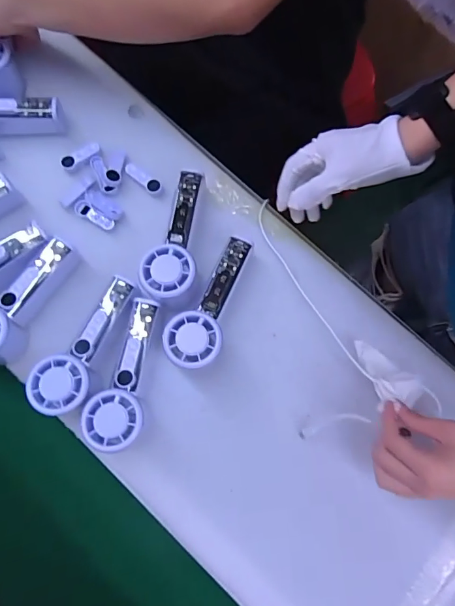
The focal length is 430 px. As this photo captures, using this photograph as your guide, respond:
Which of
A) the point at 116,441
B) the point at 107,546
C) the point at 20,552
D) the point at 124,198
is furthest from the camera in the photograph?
the point at 107,546

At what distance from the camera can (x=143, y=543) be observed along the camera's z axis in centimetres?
64.9

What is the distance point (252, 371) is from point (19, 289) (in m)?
0.260

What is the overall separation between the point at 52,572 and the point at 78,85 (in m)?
0.623

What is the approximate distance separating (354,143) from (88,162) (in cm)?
31.9

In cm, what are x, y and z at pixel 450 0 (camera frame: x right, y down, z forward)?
(63.4, -85.8, 118.2)

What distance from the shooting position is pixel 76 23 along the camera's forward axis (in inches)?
17.08

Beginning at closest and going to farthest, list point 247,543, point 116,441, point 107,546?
point 116,441, point 247,543, point 107,546

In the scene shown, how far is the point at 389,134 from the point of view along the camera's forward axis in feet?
1.208

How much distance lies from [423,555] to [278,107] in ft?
2.277

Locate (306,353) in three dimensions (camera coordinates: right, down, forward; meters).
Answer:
(0.090, 0.057, 0.474)

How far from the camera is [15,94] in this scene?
0.546 m

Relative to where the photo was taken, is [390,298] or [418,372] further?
[390,298]

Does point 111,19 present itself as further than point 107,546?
No

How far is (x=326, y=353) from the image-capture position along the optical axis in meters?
0.465

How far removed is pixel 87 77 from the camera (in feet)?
1.803

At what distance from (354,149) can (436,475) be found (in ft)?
0.952

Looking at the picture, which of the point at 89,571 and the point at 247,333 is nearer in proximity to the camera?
the point at 247,333

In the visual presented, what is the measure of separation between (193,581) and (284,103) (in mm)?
782

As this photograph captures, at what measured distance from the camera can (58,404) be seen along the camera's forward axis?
41.5cm

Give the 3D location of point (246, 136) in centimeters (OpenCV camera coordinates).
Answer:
(3.8, -30.6, 78.4)

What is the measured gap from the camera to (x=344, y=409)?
45.0 centimetres

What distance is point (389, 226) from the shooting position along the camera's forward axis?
1.926 ft
